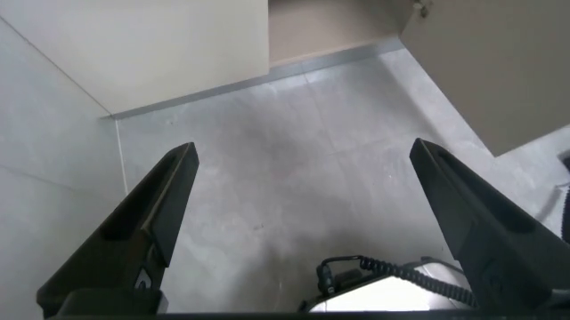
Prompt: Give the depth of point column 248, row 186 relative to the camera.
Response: 71.7 centimetres

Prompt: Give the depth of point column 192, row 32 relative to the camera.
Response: 50.2 centimetres

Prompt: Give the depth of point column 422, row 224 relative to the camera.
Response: 74.7 centimetres

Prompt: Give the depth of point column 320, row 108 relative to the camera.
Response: 79.3 centimetres

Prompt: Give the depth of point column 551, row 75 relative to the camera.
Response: 50.5 centimetres

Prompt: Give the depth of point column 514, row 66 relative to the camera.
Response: 55.5 centimetres

